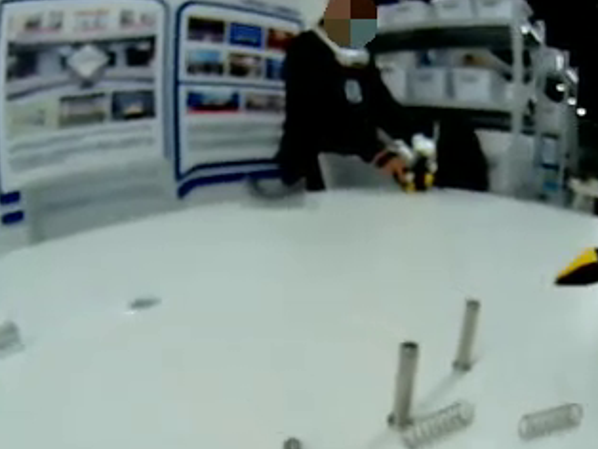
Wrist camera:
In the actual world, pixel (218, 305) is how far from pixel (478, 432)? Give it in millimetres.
300
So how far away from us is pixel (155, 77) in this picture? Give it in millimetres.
2058
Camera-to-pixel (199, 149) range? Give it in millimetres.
2333
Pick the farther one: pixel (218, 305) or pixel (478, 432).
pixel (218, 305)
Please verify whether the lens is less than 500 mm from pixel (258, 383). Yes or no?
yes
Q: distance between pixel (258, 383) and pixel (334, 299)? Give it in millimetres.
178
